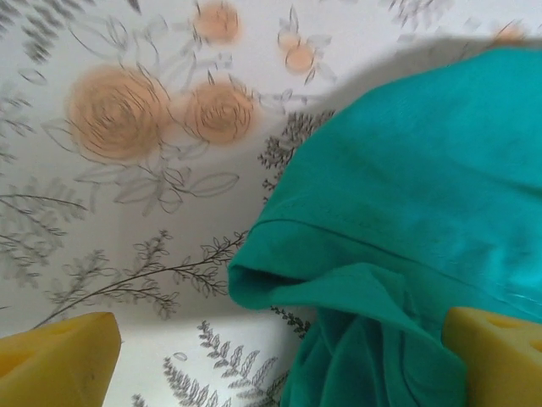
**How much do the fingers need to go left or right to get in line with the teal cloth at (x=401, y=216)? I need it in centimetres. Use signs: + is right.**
4.6

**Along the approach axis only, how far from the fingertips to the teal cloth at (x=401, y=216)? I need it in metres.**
0.039

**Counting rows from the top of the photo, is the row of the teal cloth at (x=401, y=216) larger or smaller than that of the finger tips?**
smaller

